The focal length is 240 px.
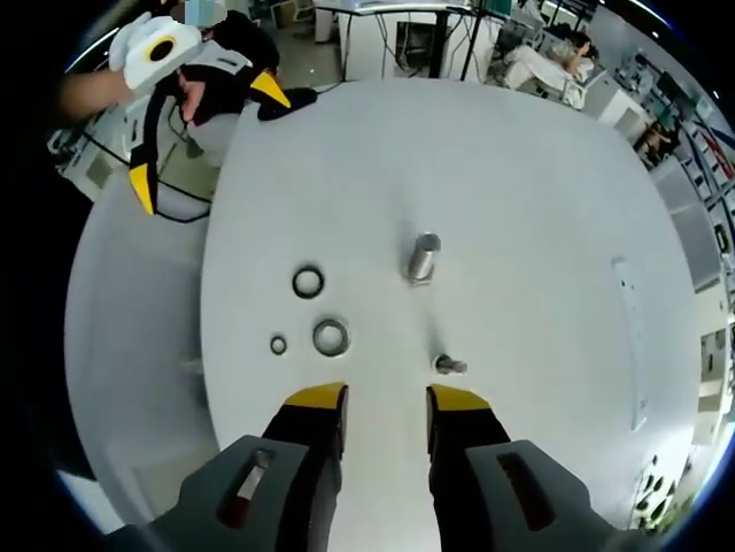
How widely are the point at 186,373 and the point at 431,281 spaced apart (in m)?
0.296

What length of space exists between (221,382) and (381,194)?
27.6 cm

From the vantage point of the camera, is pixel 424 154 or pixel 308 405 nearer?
pixel 308 405

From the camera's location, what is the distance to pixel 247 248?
24.9 centimetres

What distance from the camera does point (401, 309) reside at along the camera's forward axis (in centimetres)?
22.9

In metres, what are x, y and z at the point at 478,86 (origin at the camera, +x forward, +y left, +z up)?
(0.375, -0.222, 0.424)

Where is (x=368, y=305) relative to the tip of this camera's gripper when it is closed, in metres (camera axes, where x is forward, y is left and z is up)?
(0.105, 0.013, 0.038)

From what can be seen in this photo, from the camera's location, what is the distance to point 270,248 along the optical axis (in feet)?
0.816

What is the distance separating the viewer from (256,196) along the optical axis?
0.891ft

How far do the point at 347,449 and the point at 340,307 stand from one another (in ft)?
0.455

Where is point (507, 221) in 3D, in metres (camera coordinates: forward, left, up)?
(0.262, -0.158, 0.071)

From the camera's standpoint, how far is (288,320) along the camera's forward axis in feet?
0.738

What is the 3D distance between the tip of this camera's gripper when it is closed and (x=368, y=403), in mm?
92

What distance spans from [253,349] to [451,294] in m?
0.207

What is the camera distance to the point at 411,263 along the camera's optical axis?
21.0cm

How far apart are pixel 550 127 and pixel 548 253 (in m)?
0.351

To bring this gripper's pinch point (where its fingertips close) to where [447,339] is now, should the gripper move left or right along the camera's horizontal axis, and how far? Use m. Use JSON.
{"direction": "right", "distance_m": 0.062}

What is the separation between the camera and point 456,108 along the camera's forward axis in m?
0.336

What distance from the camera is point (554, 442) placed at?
0.178 meters

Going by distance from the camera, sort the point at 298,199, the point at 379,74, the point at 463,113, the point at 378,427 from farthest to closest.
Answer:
1. the point at 379,74
2. the point at 463,113
3. the point at 298,199
4. the point at 378,427

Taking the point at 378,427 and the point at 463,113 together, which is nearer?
the point at 378,427

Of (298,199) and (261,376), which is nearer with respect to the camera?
(261,376)

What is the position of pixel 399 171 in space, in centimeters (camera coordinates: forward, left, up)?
(28.1, -2.7, 13.4)

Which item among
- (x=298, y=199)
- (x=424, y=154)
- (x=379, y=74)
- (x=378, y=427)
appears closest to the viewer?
(x=378, y=427)

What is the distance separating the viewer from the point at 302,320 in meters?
0.225

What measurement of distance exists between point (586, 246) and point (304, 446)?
1.288 ft

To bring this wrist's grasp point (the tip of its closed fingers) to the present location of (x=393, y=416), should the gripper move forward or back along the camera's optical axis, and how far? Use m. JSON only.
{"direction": "forward", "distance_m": 0.072}
